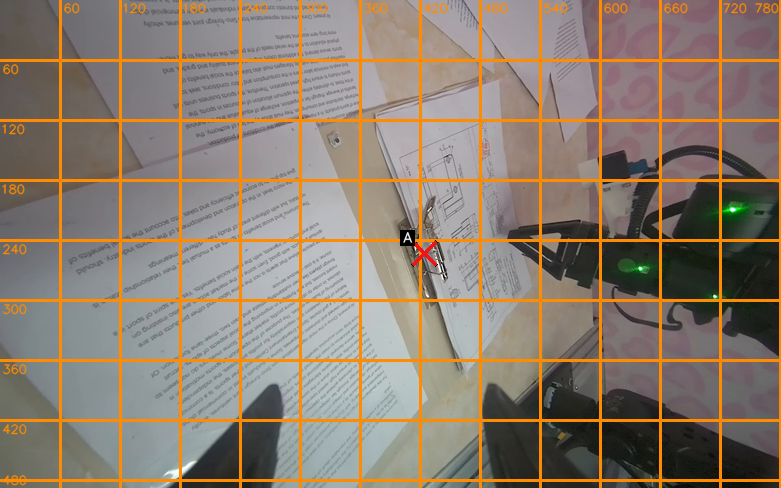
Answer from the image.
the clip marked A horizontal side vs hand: Right.
